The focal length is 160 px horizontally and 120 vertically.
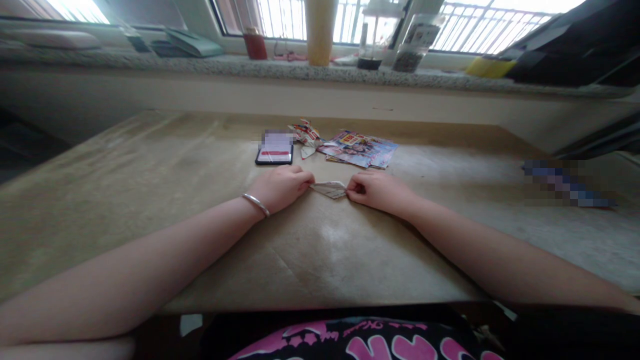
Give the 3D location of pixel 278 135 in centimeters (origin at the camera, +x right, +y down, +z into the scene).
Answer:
(-11.7, -15.4, 40.9)

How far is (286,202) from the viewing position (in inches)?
9.50

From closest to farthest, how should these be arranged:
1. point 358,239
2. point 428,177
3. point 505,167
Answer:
point 358,239
point 428,177
point 505,167

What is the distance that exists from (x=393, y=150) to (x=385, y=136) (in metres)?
0.09

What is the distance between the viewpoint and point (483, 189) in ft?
1.09

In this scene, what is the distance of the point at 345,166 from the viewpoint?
357mm

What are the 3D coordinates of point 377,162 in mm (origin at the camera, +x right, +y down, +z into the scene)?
(123, -57, 373)

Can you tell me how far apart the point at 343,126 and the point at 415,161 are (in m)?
0.26

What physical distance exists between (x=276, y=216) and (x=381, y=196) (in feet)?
0.57

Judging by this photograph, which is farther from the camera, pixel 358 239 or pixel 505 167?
pixel 505 167

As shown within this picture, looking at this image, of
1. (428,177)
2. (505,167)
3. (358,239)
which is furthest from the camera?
(505,167)

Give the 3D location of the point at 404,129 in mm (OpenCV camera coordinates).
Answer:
(253, -218, 507)

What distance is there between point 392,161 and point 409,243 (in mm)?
237

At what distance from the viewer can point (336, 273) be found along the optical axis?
0.21 meters

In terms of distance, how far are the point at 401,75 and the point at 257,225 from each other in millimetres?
562

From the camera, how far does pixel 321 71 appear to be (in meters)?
0.39

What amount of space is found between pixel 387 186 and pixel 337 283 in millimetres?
181

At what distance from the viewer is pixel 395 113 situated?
20.58 inches

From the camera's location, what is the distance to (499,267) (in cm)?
19.0

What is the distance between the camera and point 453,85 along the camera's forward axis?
421mm

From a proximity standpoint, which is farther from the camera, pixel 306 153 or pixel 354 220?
pixel 306 153

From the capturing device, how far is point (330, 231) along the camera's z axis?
0.25 m

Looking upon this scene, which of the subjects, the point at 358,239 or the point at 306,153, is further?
the point at 306,153
